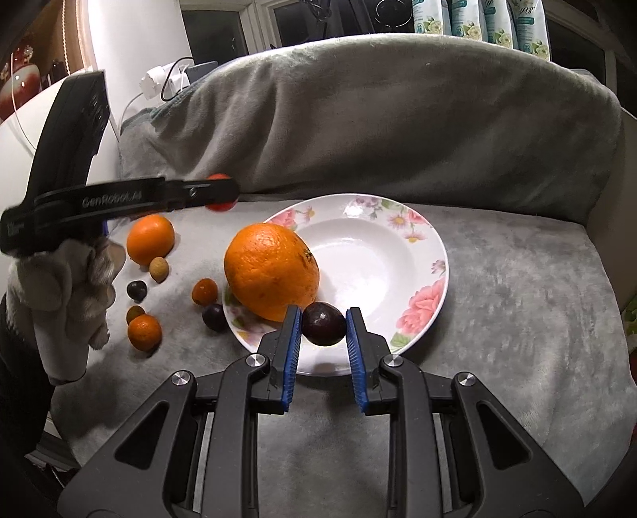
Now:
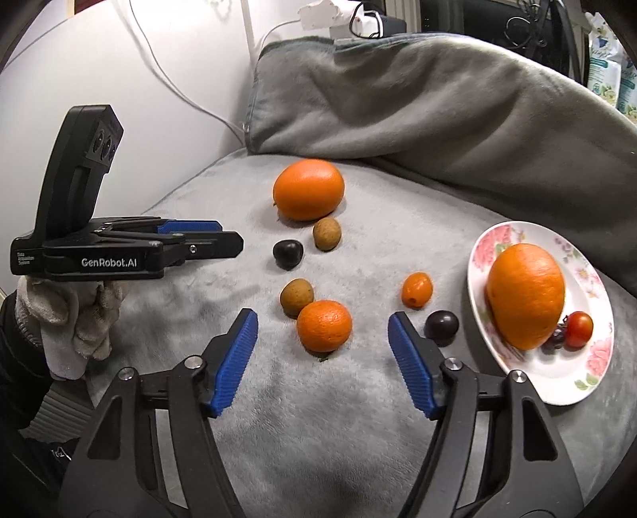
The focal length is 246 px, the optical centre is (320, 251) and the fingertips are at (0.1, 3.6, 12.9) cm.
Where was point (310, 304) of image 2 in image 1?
[133, 320]
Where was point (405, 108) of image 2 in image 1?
[209, 145]
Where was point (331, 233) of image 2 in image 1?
[156, 268]
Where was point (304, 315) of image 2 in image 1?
[129, 327]
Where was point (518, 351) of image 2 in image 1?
[276, 323]
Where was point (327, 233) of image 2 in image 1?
[154, 269]
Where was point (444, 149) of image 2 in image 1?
[245, 165]
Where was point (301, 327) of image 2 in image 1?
[129, 335]
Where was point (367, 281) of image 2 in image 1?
[179, 296]
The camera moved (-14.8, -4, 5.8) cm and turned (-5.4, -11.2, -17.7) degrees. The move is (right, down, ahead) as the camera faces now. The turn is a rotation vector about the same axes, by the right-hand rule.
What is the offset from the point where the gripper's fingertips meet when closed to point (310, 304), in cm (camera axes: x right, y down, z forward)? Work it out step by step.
Match in image 1: (133, 320)
Lens distortion: too large to triangulate
Estimated depth ~ 16.2 cm
Right of the camera = (x - centre x) * depth / focal length = (310 - 320) * 16.2 / 246 = -0.7 cm
Down from the camera = (y - centre y) * depth / focal length = (304 - 251) * 16.2 / 246 = 3.5 cm
Offset = (right, down, depth) - fingertips = (-0.7, 3.5, 16.2) - (0.1, 3.6, 12.9) = (-0.8, -0.1, 3.3) cm
Between the fingers? no
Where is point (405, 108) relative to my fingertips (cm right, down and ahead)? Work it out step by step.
Match in image 1: (209, 145)
Lens distortion: too large to triangulate
Estimated depth ~ 25.1 cm
Right of the camera ~ 10.4 cm
Down from the camera ~ -17.5 cm
Offset = (right, down, depth) - fingertips = (10.4, -17.5, 25.1) - (0.1, 3.6, 12.9) = (10.3, -21.1, 12.2) cm
Between the fingers? no
